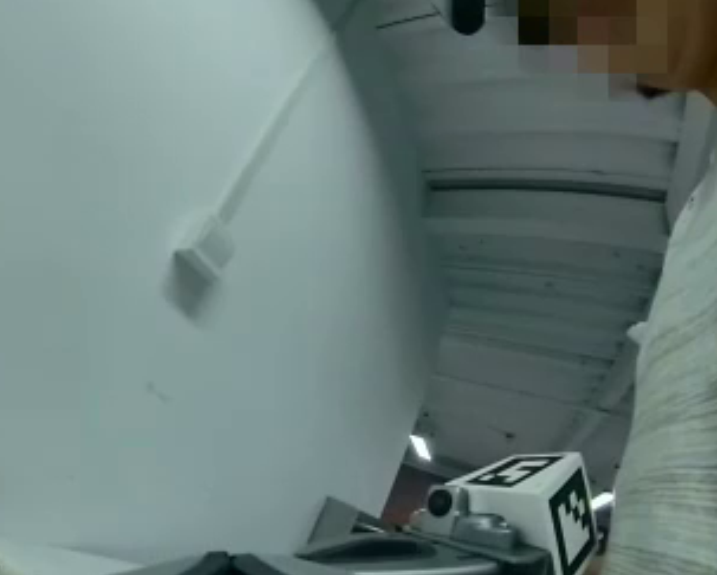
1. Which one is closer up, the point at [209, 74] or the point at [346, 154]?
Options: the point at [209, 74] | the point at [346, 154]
the point at [209, 74]
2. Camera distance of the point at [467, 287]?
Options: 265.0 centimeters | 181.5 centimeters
265.0 centimeters
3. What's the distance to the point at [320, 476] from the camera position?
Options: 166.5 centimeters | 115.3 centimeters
115.3 centimeters
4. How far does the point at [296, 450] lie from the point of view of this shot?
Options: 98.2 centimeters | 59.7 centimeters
98.2 centimeters
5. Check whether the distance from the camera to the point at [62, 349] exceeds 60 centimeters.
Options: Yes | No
No
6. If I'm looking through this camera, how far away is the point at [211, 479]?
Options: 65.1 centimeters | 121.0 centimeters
65.1 centimeters
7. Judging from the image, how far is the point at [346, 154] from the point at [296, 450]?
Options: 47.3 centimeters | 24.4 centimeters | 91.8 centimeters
91.8 centimeters
